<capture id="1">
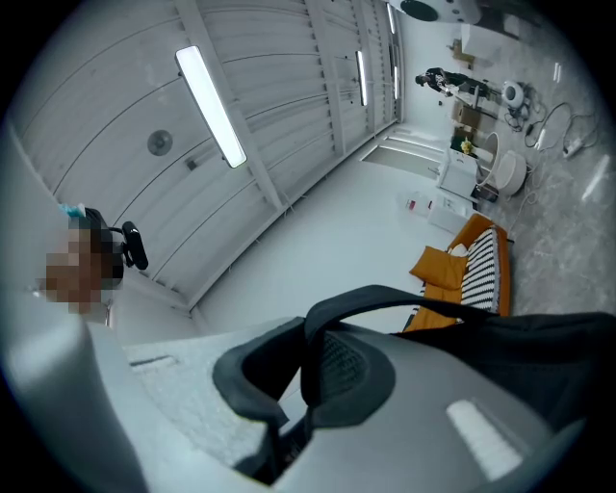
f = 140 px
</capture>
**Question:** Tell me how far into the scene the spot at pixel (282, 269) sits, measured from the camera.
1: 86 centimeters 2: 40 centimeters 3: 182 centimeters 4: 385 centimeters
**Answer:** 3

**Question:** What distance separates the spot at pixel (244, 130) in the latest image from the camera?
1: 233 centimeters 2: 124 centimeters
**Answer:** 2

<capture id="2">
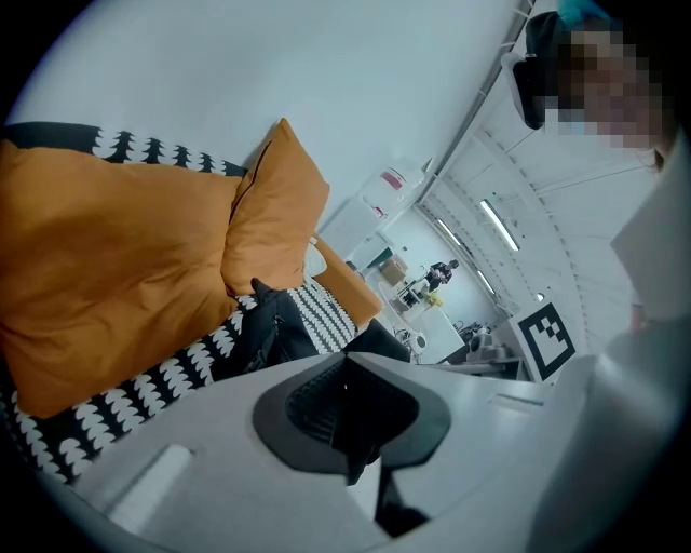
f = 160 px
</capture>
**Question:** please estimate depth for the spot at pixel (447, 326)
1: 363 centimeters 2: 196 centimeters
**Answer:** 1

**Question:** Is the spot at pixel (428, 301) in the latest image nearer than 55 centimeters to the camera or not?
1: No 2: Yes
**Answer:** 1

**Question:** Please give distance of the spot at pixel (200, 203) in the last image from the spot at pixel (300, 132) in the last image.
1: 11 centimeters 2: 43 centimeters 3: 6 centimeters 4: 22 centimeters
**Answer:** 2

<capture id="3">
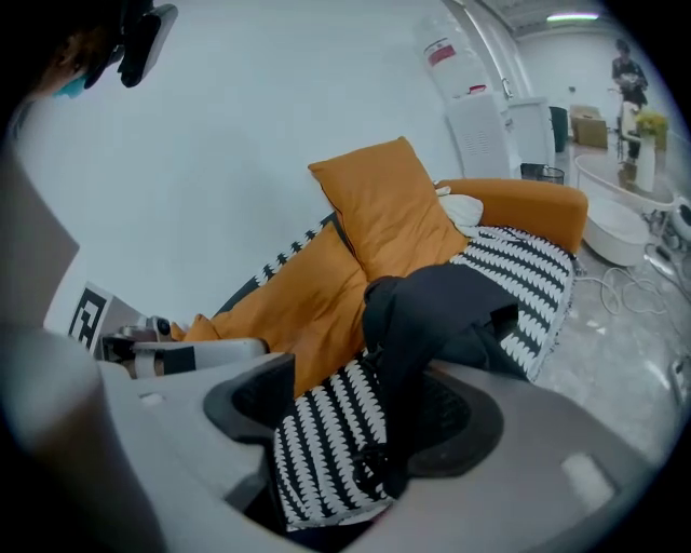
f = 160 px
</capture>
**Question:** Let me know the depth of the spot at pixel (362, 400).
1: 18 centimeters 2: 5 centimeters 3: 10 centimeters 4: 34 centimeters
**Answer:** 4

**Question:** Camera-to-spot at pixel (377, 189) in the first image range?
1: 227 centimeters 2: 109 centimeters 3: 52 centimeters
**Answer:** 1

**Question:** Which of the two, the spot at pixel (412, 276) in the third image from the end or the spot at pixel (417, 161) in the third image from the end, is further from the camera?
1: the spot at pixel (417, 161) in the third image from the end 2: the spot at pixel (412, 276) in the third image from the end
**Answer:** 1

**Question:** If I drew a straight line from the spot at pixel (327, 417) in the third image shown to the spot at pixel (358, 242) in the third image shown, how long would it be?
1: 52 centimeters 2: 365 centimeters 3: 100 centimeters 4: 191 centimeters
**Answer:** 1

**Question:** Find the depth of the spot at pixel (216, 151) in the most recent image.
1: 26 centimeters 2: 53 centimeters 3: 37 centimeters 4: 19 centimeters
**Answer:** 3

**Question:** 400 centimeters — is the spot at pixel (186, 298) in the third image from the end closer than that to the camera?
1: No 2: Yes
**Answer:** 2

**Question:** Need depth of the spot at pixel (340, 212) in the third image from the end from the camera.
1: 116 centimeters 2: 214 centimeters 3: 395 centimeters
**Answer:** 2

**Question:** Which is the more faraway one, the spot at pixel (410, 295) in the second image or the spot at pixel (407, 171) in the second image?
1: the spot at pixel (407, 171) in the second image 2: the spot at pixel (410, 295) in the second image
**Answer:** 2

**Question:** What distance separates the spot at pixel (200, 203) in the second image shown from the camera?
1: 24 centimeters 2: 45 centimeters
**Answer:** 1

